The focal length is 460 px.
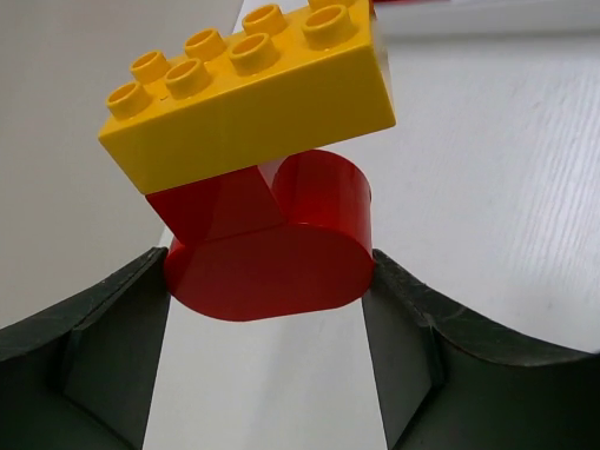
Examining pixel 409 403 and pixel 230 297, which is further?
pixel 230 297

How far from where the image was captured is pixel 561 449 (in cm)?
5.0

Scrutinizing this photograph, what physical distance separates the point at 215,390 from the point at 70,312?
0.40 metres

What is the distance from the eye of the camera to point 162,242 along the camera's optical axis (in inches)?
22.30

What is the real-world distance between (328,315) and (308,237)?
0.943ft

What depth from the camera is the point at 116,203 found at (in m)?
0.51

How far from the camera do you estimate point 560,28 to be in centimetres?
32.9

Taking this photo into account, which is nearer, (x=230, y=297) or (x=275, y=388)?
(x=230, y=297)

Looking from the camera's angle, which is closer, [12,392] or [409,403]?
[12,392]

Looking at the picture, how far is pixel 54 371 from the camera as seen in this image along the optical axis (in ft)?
0.24

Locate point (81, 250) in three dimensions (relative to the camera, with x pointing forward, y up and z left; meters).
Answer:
(0.497, -0.028, 0.240)

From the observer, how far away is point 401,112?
15.67 inches

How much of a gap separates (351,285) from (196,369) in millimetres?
394

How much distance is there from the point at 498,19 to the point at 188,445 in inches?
18.59

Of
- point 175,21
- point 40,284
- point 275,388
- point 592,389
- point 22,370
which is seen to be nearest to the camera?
point 592,389

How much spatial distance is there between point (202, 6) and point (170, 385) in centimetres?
43.7

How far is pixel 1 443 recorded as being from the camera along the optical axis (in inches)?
2.46

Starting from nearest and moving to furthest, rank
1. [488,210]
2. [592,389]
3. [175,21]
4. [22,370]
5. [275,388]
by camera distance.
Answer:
[592,389]
[22,370]
[488,210]
[275,388]
[175,21]

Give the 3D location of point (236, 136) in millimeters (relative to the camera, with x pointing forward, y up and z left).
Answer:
(97, 19, 14)

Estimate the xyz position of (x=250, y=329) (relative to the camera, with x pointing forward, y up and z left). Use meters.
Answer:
(0.448, -0.101, 0.048)

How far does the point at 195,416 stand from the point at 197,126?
1.436ft

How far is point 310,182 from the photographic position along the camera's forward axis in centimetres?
13.0

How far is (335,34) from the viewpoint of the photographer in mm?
85
